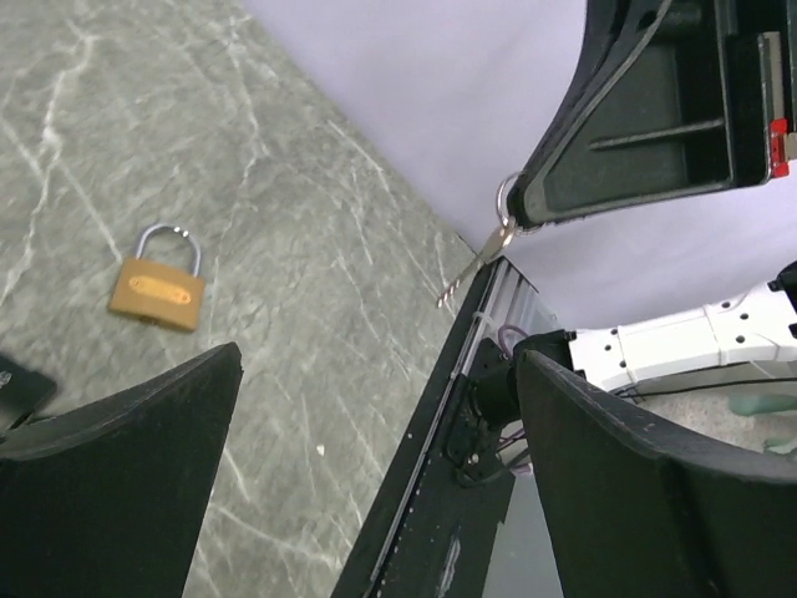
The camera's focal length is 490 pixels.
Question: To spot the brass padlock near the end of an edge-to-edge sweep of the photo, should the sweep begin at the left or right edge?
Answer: right

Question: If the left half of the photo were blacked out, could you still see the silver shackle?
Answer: no

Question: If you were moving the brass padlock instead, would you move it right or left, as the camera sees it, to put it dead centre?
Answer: right

